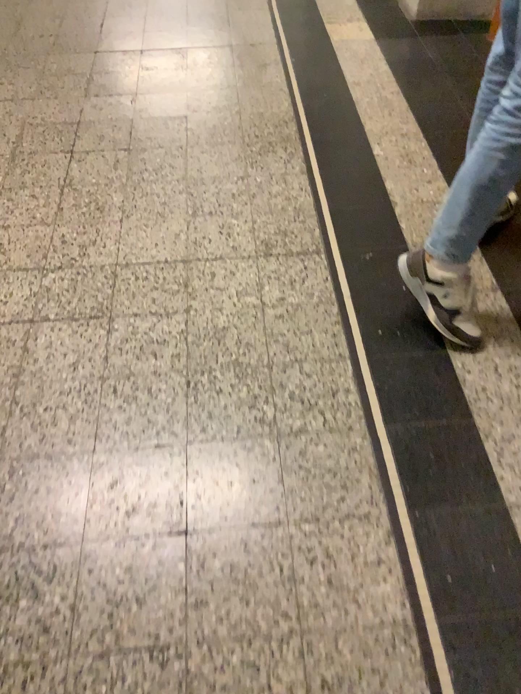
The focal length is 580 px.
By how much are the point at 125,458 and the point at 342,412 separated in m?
0.49

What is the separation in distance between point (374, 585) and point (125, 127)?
5.94 ft

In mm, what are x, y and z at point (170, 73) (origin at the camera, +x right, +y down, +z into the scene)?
(-376, -1135, 2449)

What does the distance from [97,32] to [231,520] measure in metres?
2.49

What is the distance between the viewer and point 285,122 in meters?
2.18

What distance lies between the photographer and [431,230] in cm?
138

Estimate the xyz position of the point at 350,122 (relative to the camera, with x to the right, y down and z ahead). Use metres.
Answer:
(0.34, -0.82, 2.17)

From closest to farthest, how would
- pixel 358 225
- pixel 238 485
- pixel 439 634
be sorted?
pixel 439 634 → pixel 238 485 → pixel 358 225

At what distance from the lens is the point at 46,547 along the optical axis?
1120mm

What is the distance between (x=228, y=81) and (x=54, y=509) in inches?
74.9

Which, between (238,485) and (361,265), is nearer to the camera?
(238,485)

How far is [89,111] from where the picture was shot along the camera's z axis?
224 centimetres

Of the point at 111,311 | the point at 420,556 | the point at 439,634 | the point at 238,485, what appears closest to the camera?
the point at 439,634

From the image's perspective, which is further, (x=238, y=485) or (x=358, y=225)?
(x=358, y=225)

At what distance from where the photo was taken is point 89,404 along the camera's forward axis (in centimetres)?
133

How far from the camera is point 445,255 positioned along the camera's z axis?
1.34m

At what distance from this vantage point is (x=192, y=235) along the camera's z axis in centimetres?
173

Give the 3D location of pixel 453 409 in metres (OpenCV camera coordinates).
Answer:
(0.44, 0.16, 1.32)

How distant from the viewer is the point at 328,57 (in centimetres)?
254

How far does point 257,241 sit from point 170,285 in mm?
302

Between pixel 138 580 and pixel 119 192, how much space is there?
4.12 ft

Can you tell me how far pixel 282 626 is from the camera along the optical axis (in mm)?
1021

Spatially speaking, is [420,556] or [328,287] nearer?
[420,556]
